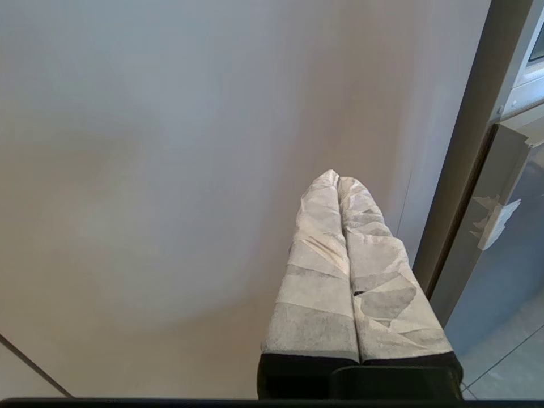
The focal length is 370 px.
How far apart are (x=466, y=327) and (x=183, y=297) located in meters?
0.692

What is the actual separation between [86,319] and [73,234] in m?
0.099

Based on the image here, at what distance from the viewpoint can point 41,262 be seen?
292 mm

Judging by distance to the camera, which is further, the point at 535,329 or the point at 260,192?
the point at 535,329

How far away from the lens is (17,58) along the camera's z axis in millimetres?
214

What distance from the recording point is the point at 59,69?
226 millimetres

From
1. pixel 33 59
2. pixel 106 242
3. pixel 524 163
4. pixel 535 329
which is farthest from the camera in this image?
pixel 535 329

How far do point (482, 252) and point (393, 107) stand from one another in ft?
1.040

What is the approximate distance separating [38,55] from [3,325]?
218mm

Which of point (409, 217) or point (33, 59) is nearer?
point (33, 59)

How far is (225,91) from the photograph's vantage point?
280mm

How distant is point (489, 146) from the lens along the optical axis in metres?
0.487

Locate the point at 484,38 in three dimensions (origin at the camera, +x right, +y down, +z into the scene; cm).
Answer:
(25.2, -19.6, 41.3)

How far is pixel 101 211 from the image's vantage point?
29.0 cm

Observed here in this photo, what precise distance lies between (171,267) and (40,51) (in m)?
0.205

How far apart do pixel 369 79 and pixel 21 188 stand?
0.290 meters

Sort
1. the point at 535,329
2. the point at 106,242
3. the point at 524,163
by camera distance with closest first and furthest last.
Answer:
the point at 106,242, the point at 524,163, the point at 535,329

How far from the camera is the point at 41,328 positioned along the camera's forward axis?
0.328 meters

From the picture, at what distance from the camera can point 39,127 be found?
239mm

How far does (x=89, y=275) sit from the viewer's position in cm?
31.9

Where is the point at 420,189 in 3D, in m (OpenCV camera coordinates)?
(0.214, -0.021, 0.510)

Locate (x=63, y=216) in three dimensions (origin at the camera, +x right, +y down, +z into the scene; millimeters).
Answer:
(-149, 9, 279)

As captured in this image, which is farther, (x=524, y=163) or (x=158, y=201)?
(x=524, y=163)
